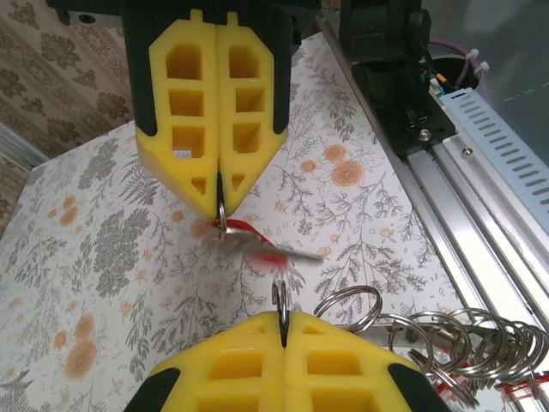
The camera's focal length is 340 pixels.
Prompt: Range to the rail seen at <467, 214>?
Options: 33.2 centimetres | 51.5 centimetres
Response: 33.2 centimetres

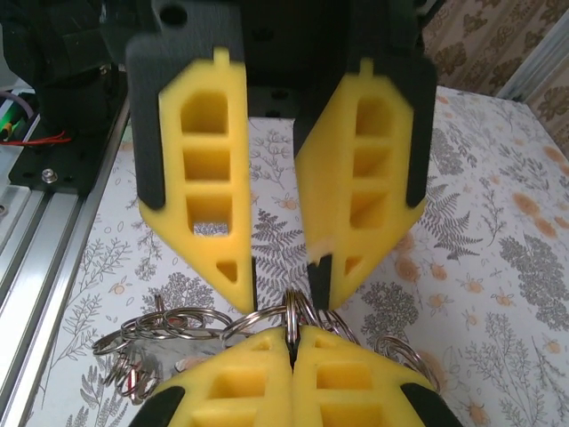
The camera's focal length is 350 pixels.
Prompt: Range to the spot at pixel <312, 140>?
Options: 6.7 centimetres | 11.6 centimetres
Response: 11.6 centimetres

